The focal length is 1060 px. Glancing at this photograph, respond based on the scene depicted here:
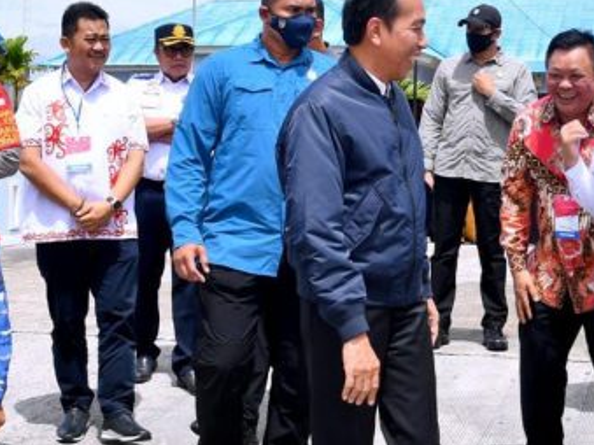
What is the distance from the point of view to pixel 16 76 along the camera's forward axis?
3797 cm

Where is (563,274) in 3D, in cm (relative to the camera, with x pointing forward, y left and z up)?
(415, -106, -21)

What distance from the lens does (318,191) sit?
2864 mm

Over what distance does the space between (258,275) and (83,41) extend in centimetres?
168

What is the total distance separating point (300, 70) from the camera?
4097 millimetres

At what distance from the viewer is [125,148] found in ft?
16.9

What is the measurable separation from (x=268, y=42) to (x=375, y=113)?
117 centimetres

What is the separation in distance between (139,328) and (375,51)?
3.68 meters

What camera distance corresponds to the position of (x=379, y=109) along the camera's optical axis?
3024mm

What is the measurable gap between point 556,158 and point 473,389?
2025 millimetres

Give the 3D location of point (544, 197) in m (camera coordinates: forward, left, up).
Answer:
(4.23, -1.00, 0.10)

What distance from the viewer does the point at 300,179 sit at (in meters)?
2.89

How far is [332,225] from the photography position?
286 cm

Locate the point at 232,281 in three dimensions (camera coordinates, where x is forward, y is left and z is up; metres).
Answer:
(3.90, 0.24, -0.21)

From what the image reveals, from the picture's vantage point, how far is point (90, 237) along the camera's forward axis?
4933mm

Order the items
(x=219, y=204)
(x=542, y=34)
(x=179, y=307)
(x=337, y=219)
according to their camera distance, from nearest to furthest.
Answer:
(x=337, y=219)
(x=219, y=204)
(x=179, y=307)
(x=542, y=34)

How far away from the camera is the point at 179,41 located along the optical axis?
6.32 metres

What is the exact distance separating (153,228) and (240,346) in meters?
2.38

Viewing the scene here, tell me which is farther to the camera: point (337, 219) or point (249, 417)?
point (249, 417)

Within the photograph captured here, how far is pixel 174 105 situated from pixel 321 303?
3.62 m

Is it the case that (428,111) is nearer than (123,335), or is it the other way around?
(123,335)

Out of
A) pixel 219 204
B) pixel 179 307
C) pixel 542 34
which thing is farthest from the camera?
pixel 542 34

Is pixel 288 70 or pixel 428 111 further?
pixel 428 111
